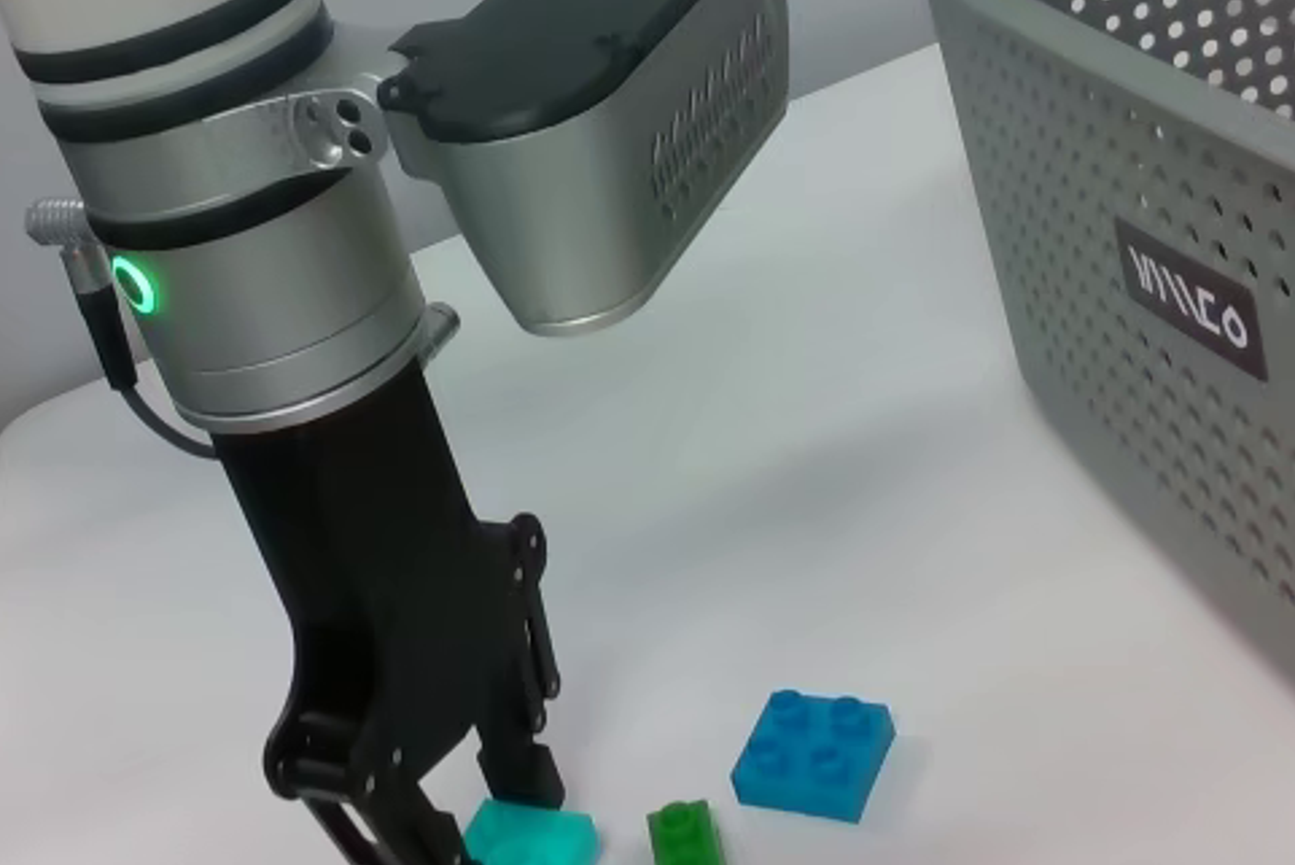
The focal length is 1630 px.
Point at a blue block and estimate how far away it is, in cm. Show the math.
Pixel: (811, 761)
Edge pixels: (749, 743), (879, 765)
Size in the image = sqrt((879 - 749)^2 + (765 - 743)^2) = 132 px
True size ≈ 3.2 cm
Depth = focal length * true size / size in the image = 1630 * 3.2 / 132 = 39.5 cm
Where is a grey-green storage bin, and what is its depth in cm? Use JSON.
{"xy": [1072, 117], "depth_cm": 38.7}
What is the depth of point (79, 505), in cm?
67.1
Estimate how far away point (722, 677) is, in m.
0.453
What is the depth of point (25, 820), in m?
0.499
